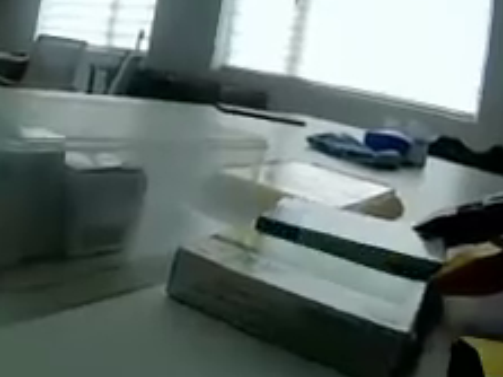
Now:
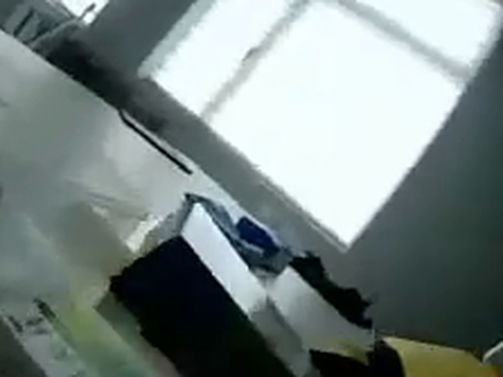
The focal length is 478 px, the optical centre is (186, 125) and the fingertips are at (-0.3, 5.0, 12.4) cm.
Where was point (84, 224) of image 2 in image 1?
[228, 185]
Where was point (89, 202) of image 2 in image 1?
[226, 166]
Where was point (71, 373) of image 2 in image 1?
[270, 270]
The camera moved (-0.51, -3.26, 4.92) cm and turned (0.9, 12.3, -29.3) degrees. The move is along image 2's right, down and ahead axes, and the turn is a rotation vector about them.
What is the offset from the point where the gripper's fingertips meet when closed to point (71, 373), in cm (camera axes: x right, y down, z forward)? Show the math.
Match in image 1: (270, 270)
Lens distortion: too large to triangulate
Depth by eye ≈ 17.0 cm
Right of the camera ≈ -4.7 cm
Down from the camera ≈ 10.0 cm
Offset = (right, down, depth) - fingertips = (-4.7, 10.0, 17.0) - (-0.3, 5.0, 12.4) = (-4.4, 5.0, 4.6) cm
If I closed now, would that point be between the fingertips? no
